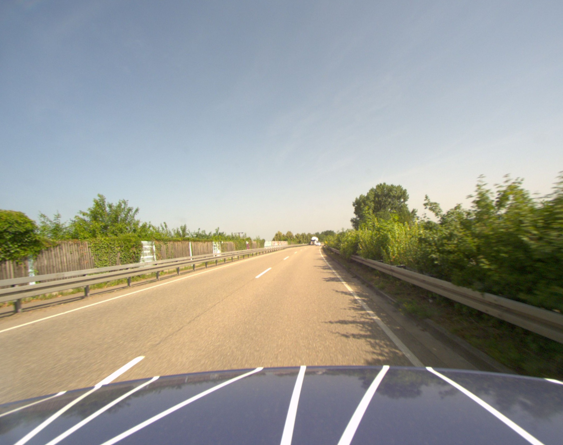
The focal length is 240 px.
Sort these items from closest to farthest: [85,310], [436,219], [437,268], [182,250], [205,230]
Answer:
[437,268] → [436,219] → [85,310] → [182,250] → [205,230]

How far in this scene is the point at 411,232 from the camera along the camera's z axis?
23.6 feet

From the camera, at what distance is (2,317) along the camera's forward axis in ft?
24.8

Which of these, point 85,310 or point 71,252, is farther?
point 71,252

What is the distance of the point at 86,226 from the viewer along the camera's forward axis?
50.7 ft

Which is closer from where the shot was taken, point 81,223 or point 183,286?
point 183,286

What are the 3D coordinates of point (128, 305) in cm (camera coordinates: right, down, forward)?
(-445, 246, 749)

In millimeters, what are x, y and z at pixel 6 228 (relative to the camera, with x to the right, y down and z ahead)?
(-8862, 248, 8875)

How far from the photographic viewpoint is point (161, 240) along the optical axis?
18109mm

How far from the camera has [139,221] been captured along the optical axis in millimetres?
17055

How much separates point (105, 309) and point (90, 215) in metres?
12.4

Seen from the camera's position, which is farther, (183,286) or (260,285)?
(183,286)

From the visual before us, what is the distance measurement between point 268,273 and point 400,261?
25.3 ft

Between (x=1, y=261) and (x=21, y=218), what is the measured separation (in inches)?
61.4

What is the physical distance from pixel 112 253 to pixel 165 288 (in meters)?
5.66

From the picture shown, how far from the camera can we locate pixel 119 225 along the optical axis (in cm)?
1640

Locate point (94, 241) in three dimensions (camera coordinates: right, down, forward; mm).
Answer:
(-9036, 989, 12859)

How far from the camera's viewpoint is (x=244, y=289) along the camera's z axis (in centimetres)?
887

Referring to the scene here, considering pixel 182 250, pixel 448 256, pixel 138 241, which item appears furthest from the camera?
pixel 182 250

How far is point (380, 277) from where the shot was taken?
8.25m

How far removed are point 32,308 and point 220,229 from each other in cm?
2513

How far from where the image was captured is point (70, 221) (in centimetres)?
1575

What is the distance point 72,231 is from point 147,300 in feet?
31.3
